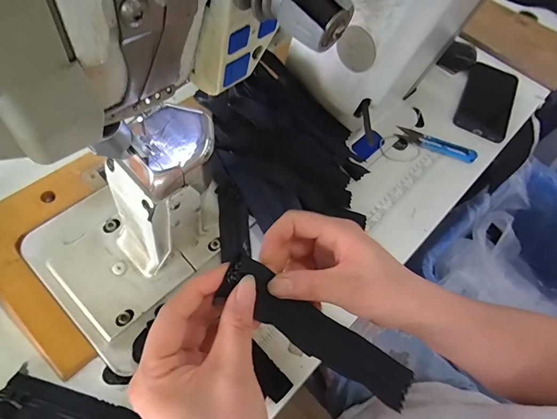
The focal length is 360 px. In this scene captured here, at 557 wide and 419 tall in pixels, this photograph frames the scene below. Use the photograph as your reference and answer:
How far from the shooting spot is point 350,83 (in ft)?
1.35

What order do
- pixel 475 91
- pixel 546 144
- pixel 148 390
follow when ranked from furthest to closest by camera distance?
1. pixel 546 144
2. pixel 475 91
3. pixel 148 390

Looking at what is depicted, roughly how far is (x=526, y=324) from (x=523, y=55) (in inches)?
26.53

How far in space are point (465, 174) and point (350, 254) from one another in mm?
347

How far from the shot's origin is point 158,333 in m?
0.21

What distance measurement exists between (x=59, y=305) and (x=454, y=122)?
1.921 feet

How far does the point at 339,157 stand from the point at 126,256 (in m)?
0.27

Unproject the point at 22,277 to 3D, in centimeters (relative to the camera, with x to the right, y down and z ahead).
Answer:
(-25.1, 6.7, 35.3)

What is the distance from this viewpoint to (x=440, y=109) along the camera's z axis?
58.7 cm

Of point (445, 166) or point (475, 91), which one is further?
point (475, 91)

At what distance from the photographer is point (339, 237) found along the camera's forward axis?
0.26m

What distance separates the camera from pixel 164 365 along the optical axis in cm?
20.0

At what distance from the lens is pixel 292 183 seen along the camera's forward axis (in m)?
0.43

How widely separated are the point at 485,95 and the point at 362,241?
1.704 feet

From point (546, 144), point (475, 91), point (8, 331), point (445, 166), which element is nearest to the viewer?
point (8, 331)

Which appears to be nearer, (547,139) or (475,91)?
(475,91)

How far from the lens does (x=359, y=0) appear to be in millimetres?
345

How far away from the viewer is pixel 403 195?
480mm

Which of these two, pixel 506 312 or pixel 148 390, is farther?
pixel 506 312

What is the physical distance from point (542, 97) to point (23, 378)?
0.86 m

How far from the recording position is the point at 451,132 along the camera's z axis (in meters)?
0.57

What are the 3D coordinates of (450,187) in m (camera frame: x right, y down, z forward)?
(0.237, -0.030, 0.499)

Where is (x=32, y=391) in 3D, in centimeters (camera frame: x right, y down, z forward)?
(-21.8, 16.1, 32.0)
